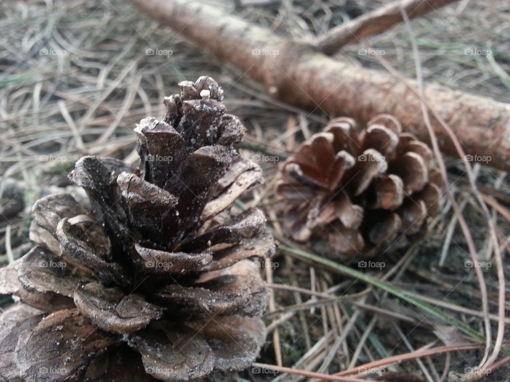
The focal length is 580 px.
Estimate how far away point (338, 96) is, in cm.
26.1
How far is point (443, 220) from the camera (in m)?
0.229
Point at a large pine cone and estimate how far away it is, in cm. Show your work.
Position in the image: (359, 188)
Edges: (285, 203), (438, 172)
Size in pixels = √((438 - 285)² + (203 - 172)²) = 156 px
Physical size ≈ 5.8 cm
Distance from the camera = focal length · physical size / size in pixels = 580 · 5.8 / 156 = 21.6 cm
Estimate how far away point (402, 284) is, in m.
0.209
